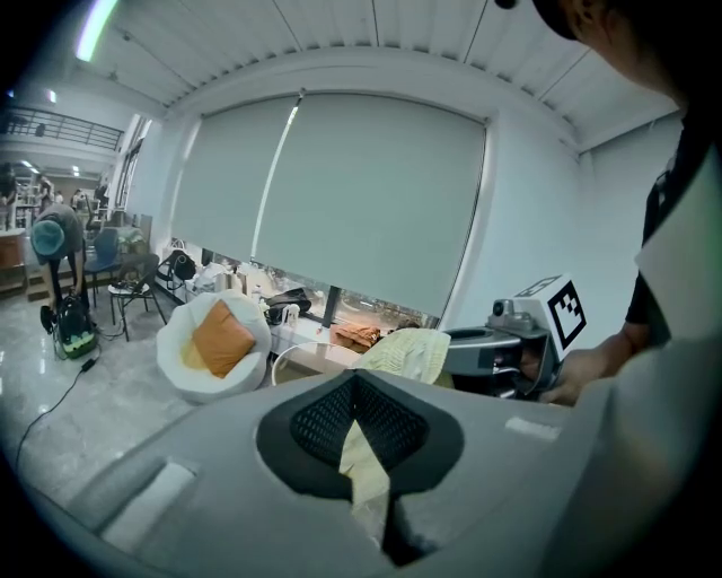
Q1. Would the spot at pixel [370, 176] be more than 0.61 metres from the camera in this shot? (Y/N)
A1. Y

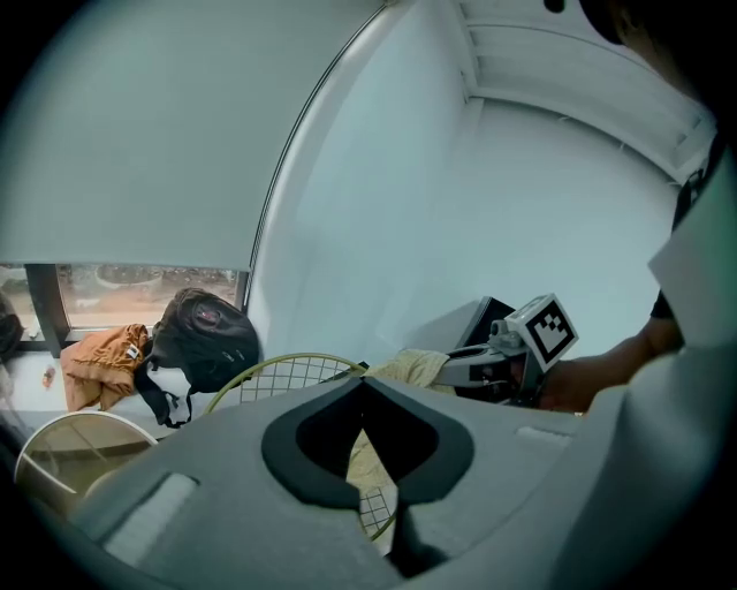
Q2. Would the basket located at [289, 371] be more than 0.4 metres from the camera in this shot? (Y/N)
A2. Y

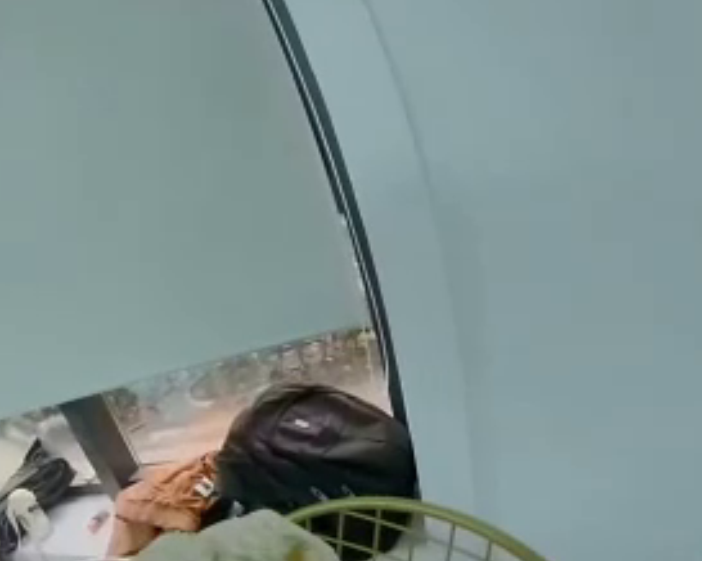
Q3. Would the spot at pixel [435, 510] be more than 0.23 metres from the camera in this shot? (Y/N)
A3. Y

